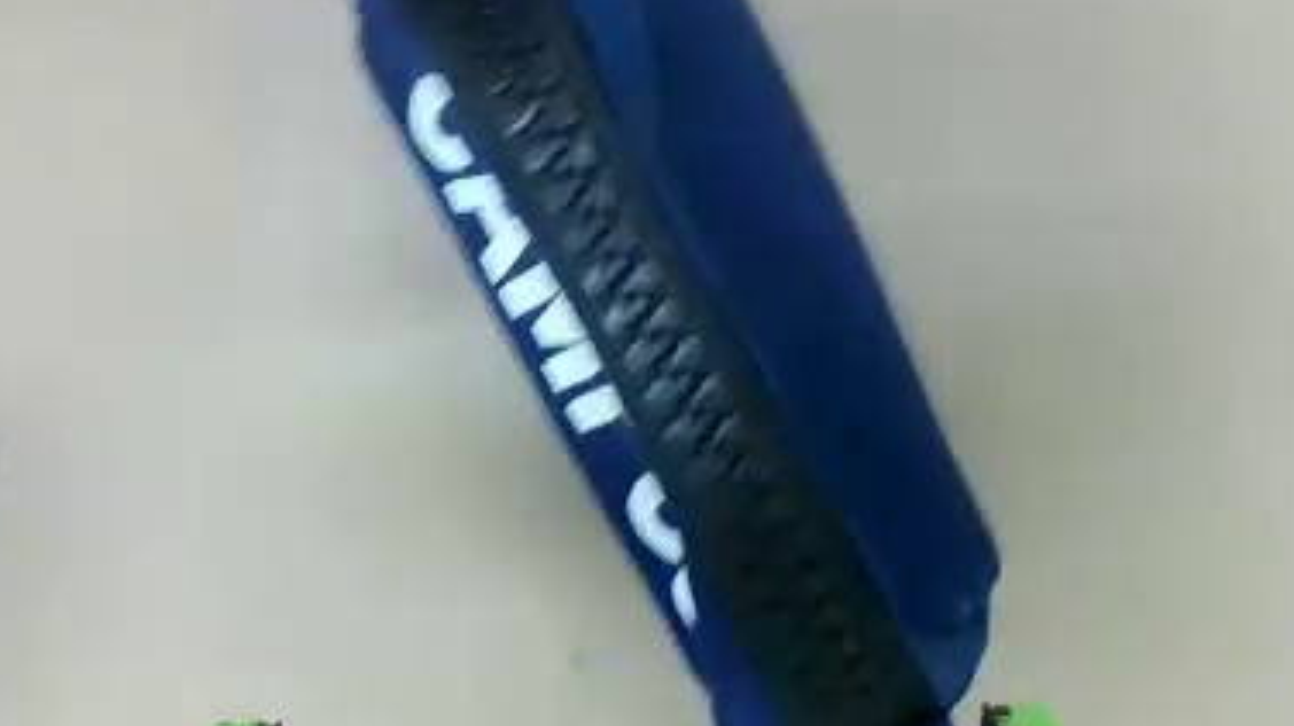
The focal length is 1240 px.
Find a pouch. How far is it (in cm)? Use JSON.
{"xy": [659, 404], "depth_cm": 21.5}
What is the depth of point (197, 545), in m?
0.324
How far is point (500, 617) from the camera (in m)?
0.321
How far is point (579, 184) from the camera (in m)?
0.209
